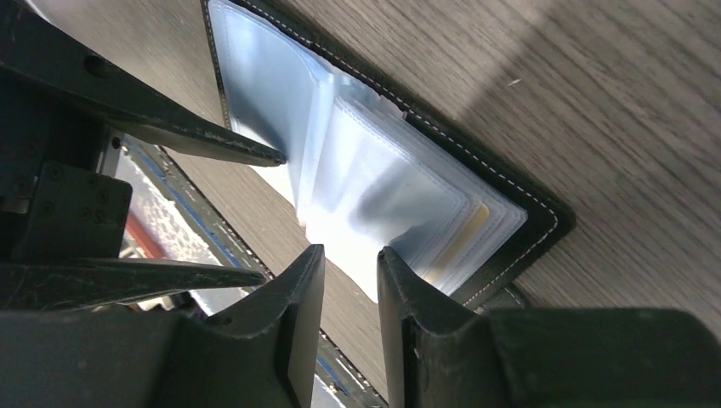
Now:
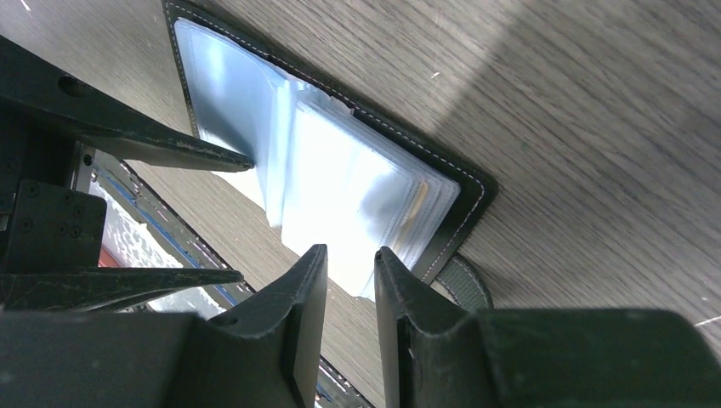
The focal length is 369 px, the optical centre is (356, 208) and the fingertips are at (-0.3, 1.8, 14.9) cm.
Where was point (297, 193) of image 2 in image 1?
[328, 194]
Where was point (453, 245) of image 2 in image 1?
[508, 275]
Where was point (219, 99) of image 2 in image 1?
[254, 87]
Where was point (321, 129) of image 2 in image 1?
[362, 132]
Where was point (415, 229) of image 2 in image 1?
[465, 254]
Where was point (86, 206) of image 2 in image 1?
[111, 192]
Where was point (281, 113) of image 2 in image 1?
[320, 109]
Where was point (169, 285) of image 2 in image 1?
[187, 285]
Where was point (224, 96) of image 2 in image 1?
[259, 85]
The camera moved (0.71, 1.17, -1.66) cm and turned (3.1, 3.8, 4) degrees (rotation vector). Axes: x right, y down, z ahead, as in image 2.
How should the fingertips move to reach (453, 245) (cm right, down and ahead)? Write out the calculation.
Same point in image 1: (508, 275)
Lens distortion: small
Without the rotation = (508, 275) rotated by (-3.1, -3.8, -4) degrees = (486, 284)
Shift in y = 284 - 245 = 39 px
Pixels from centre = 284 - 208 = 76 px
Depth = (focal length * move down - pixels from centre * move ahead) / shift = (369 * 1.17 - 76 * (-1.66)) / 39 = (431.73 - (-126.16)) / 39 = 557.89 / 39 = 14.3 cm
Right of the camera = (x - centre x) * depth / focal length = (453 - 356) * 14.3 / 369 = 3.8 cm
Down from the camera = (y - centre y) * depth / focal length = (245 - 208) * 14.3 / 369 = 1.4 cm
From the fingertips = (right, down, depth) - fingertips = (3.8, 1.4, 14.3) - (-0.3, 1.8, 14.9) = (4.1, -0.4, -0.6) cm
Between the fingers? maybe
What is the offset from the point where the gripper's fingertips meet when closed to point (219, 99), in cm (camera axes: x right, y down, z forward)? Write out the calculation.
Same point in image 1: (254, 87)
Lens distortion: small
Without the rotation = (254, 87) rotated by (-3.1, -3.8, -4) degrees = (221, 115)
Shift in y = 115 - 99 = 16 px
Pixels from centre = 115 - 208 = -93 px
Depth = (focal length * move down - pixels from centre * move ahead) / shift = (369 * 1.17 - (-93) * (-1.66)) / 16 = (431.73 - 154.38) / 16 = 277.35 / 16 = 17.3 cm
Right of the camera = (x - centre x) * depth / focal length = (219 - 356) * 17.3 / 369 = -6.4 cm
Down from the camera = (y - centre y) * depth / focal length = (99 - 208) * 17.3 / 369 = -5.1 cm
From the fingertips = (right, down, depth) - fingertips = (-6.4, -5.1, 17.3) - (-0.3, 1.8, 14.9) = (-6.1, -6.9, 2.4) cm
Between the fingers? no
